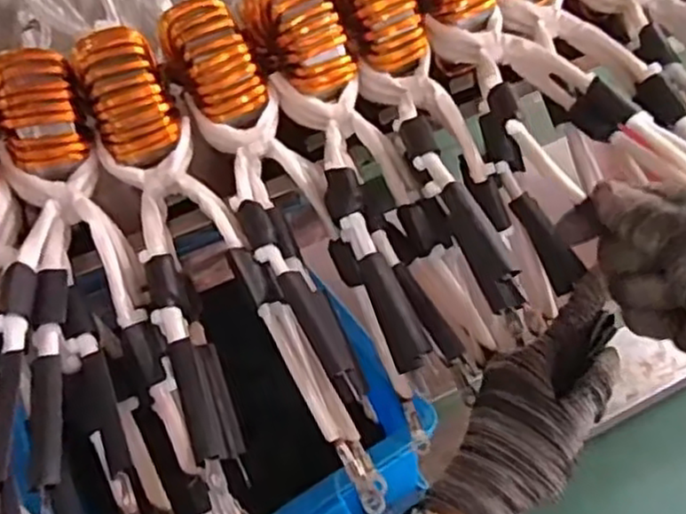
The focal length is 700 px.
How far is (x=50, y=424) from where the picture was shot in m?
0.308

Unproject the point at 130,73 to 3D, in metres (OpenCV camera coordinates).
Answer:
(-0.115, -0.099, 0.384)

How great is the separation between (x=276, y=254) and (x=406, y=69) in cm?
15.4

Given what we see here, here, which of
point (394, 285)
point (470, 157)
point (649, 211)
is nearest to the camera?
point (649, 211)

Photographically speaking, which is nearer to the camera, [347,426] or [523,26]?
[347,426]

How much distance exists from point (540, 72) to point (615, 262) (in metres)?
0.138

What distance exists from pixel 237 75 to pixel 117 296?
139mm

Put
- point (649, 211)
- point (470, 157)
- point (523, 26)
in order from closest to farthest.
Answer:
point (649, 211), point (470, 157), point (523, 26)

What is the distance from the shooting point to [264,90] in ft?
1.316

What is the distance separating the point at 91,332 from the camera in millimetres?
352

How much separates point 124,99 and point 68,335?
0.129 meters

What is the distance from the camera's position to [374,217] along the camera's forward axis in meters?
0.402

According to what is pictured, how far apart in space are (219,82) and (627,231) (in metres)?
0.229

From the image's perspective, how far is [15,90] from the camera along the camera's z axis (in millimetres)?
373

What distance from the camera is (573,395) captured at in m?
0.377

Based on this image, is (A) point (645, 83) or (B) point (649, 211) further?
(A) point (645, 83)

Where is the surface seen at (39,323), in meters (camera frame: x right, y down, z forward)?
(-0.143, 0.031, 0.336)

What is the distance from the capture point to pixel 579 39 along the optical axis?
17.30 inches

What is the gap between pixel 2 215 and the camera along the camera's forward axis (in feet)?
1.238

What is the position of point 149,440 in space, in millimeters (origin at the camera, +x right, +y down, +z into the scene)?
(-102, 97, 375)

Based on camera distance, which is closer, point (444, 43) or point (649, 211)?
point (649, 211)

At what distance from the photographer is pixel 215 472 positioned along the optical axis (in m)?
0.372

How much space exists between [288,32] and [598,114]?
0.181 metres
